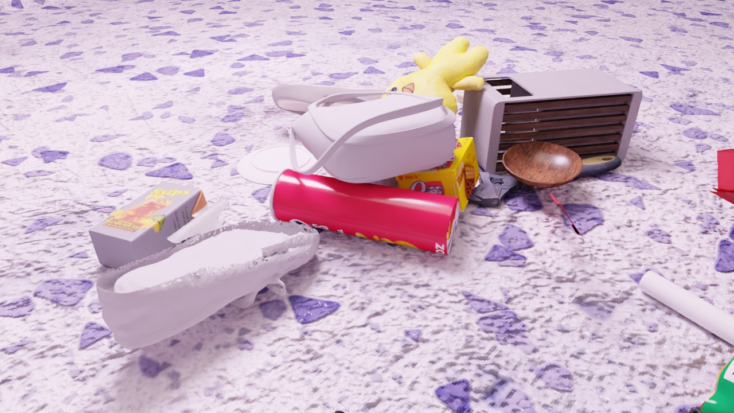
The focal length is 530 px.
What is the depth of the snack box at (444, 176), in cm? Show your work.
Edge pixels: (395, 178), (479, 178)
True span across the view ≈ 11.2 cm
Span in pixels = 479 − 395 = 84 px
Depth = focal length × true span / span in pixels = 530 × 11.2 / 84 = 70.7 cm
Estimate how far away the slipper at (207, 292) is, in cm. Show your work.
Edge pixels: (102, 316), (319, 235)
True span across the view ≈ 23.3 cm
Span in pixels = √((319 − 102)² + (316 − 235)²) = 232 px
Depth = focal length × true span / span in pixels = 530 × 23.3 / 232 = 53.2 cm
